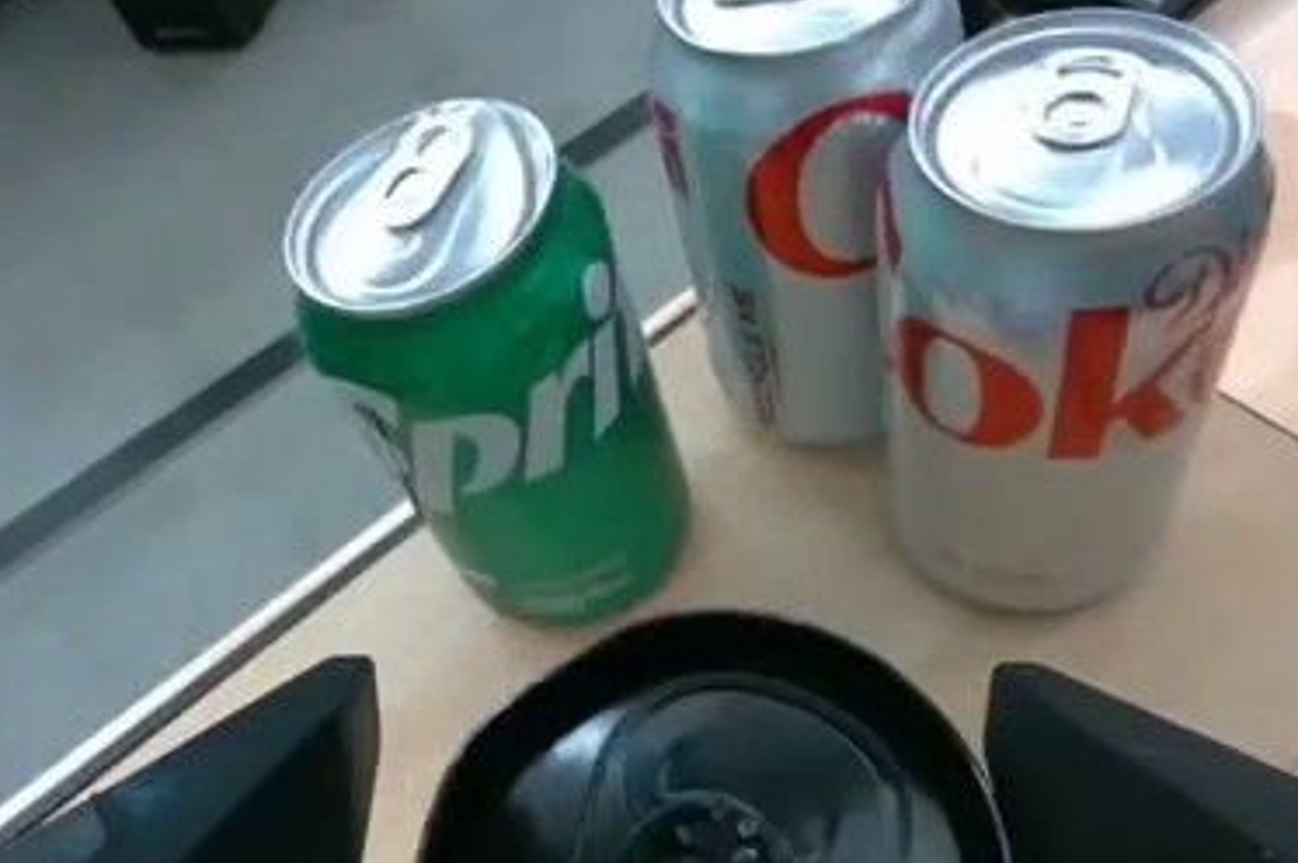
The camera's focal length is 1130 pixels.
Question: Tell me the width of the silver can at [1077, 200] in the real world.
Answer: That'd be about 61 mm.

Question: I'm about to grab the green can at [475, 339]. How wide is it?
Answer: 59 mm or so.

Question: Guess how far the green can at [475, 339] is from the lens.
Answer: Roughly 204 mm.

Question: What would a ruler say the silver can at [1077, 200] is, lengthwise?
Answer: I'd say 127 mm.

